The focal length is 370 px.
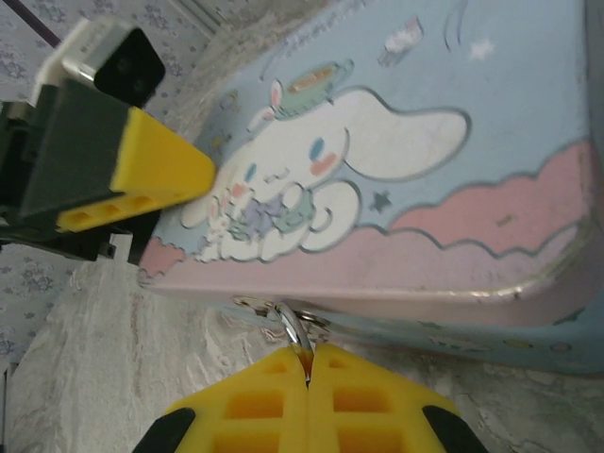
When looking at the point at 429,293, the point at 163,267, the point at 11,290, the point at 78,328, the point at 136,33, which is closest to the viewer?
the point at 429,293

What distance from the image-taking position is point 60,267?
643mm

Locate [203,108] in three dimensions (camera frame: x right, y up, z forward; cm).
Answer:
(-13.9, 16.6, 51.2)

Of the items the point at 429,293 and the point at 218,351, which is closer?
the point at 429,293

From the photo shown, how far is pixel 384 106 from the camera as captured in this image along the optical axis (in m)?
0.098

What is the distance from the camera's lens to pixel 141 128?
0.458 feet

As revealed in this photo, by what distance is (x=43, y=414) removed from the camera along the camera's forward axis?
387 mm

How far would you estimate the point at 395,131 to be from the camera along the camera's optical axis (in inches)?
3.55

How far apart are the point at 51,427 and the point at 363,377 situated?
1.371 ft

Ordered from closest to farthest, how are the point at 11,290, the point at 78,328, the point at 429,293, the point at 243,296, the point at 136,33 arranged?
the point at 429,293
the point at 243,296
the point at 136,33
the point at 78,328
the point at 11,290

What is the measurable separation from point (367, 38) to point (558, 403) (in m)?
0.125

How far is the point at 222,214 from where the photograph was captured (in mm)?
136

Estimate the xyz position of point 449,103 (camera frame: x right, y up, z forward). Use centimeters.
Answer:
(3.3, 2.7, 8.1)

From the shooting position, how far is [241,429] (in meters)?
0.059

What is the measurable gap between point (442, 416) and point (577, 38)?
7.2 cm

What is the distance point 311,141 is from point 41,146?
0.104m

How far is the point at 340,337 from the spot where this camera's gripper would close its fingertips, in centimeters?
6.1

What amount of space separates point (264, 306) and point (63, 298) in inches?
22.74

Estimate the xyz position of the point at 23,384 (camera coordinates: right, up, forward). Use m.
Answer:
(-0.379, -0.214, 0.494)

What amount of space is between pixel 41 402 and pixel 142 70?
0.400m

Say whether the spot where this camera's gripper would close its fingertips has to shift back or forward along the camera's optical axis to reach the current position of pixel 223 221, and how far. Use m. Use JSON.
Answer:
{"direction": "forward", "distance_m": 0.040}

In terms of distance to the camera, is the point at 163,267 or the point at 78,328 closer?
the point at 163,267

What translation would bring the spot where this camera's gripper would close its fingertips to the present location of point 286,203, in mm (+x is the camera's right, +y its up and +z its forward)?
(-6, 42, 16)

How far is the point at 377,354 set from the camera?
151mm

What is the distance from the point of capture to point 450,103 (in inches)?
3.20

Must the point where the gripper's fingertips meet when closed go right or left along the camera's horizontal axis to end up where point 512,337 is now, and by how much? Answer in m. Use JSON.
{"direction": "right", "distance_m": 0.045}

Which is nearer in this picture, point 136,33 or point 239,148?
point 239,148
